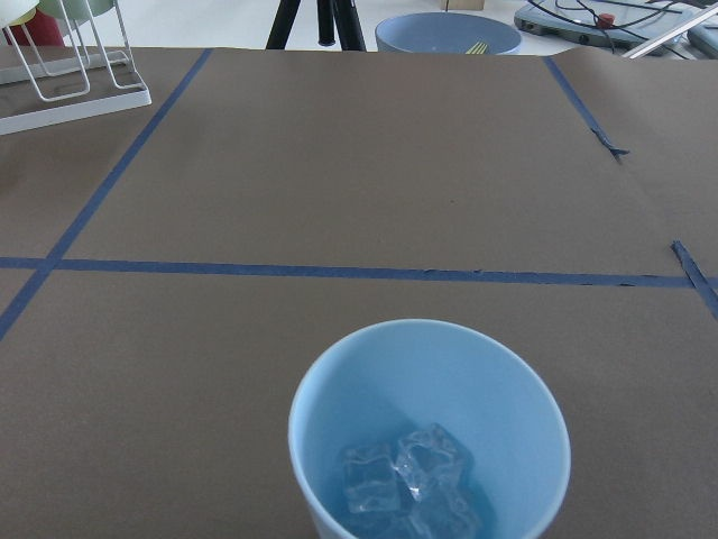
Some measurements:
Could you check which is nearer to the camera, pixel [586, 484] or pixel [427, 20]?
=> pixel [586, 484]
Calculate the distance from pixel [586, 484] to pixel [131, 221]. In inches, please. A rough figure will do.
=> 12
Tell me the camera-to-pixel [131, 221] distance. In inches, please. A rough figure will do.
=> 14
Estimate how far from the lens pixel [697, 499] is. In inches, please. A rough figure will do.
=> 9
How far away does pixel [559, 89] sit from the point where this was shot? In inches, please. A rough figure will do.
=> 21
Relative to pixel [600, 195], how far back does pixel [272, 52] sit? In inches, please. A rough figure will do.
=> 9
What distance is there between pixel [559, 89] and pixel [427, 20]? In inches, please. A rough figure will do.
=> 12
